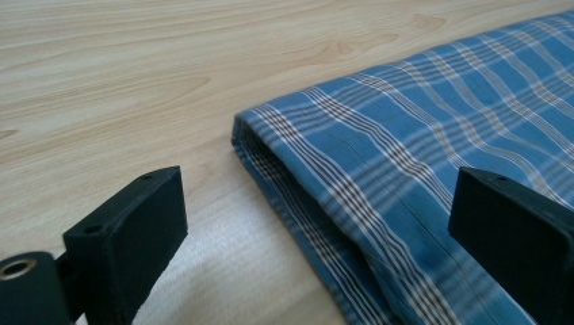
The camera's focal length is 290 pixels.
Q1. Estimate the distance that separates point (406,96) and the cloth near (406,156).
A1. 5.5 centimetres.

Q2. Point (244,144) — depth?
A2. 14.9 centimetres.

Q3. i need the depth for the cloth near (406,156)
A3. 13.3 centimetres.

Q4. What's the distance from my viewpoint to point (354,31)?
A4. 23.7 centimetres.

